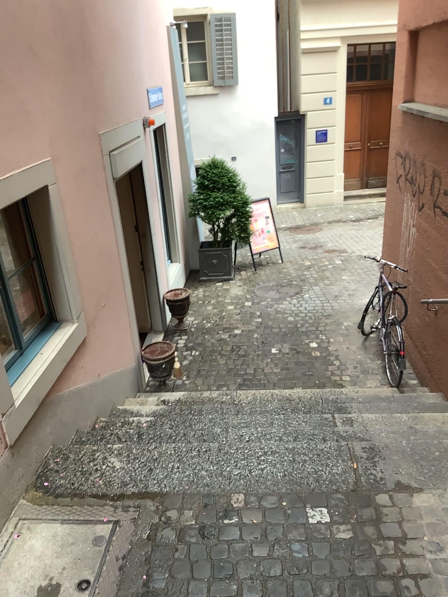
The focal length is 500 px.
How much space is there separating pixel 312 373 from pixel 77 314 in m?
2.46

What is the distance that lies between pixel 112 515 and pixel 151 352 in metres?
2.55

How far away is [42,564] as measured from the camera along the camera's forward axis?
2.19 metres

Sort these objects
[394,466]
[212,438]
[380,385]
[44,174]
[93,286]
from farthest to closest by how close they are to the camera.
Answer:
[380,385] → [93,286] → [212,438] → [44,174] → [394,466]

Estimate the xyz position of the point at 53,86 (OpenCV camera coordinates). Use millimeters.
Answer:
(-1063, -1292, 3133)

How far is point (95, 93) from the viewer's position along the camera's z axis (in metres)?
4.04

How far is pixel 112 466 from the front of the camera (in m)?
2.76

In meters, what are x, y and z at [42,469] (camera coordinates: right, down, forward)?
(-1.01, 0.98, 2.77)

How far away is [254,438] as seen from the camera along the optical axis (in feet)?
10.2

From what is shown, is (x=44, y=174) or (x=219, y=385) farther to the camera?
(x=219, y=385)

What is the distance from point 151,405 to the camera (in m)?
4.11

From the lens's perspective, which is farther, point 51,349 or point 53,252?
point 53,252

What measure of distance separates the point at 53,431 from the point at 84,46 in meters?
2.79

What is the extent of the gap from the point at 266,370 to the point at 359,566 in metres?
2.94

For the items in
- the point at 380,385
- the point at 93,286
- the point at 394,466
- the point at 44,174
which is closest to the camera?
the point at 394,466

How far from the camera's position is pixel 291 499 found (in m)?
2.44

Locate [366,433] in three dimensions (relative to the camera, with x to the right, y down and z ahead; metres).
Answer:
(0.87, 0.86, 3.01)

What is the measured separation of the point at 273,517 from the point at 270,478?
10.1 inches

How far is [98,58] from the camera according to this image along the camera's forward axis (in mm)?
4145

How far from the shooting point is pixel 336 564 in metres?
2.09

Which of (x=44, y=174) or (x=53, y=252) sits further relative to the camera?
(x=53, y=252)

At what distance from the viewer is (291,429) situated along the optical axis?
10.6 ft

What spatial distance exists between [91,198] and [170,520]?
239cm
